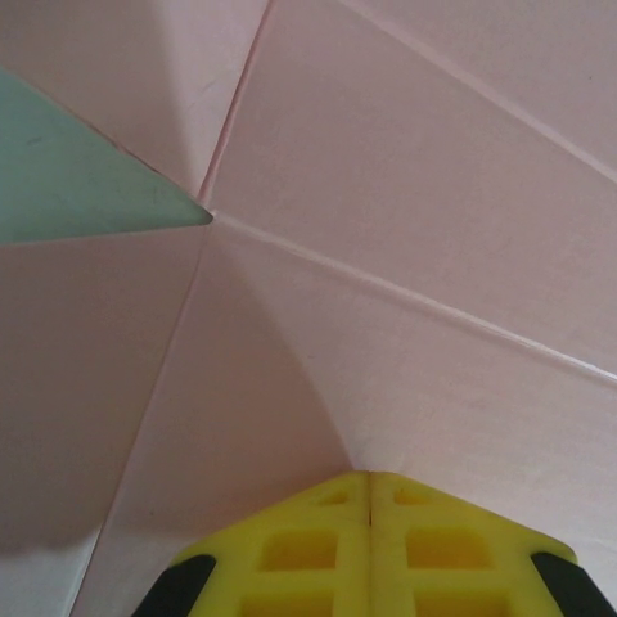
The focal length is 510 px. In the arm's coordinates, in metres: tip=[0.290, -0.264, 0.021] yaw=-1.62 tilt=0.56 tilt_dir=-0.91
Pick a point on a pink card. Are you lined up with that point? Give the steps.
Pink card: pixel (476, 257)
Spot straight below the gripper: (362, 494)
Gap right in the image: about 0.024 m
Gap up in the image: about 0.044 m
Image right, in the arm's axes = (cos(yaw), sin(yaw)) = (cos(-1.62), sin(-1.62)) = (-0.049, -0.999)
Image up, in the arm's axes = (-sin(yaw), cos(yaw)) = (0.999, -0.049)
Move = gap right * image right + gap up * image up = 0.024 * (-0.049, -0.999) + 0.044 * (0.999, -0.049) = (0.043, -0.026) m
Goal = tip + move = (0.290, -0.264) + (0.043, -0.026) = (0.333, -0.290) m
Distance to move = sqrt(0.043^2 + (-0.026)^2) = 0.050 m
Lined up (within 0.02 m)? 0.050 >= 0.02, so no
